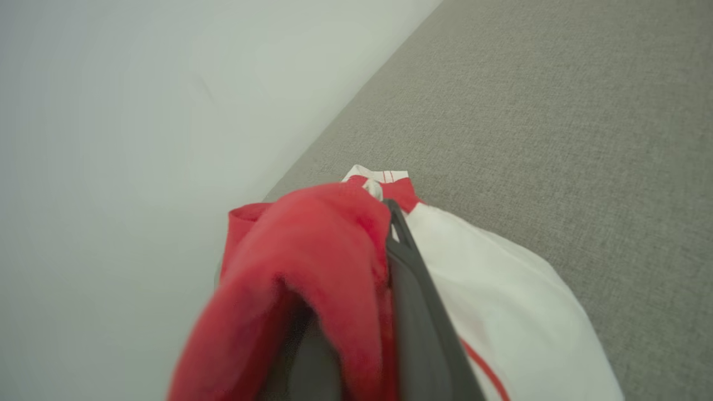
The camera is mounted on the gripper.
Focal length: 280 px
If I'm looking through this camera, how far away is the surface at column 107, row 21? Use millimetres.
About 250mm.

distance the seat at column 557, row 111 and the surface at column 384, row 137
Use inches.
About 5.9in.

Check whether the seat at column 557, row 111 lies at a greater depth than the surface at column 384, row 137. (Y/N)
N.

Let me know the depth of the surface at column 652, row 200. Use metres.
About 0.149m.

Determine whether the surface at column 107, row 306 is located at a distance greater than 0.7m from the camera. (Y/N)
N.

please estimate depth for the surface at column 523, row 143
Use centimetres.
About 20.8cm.

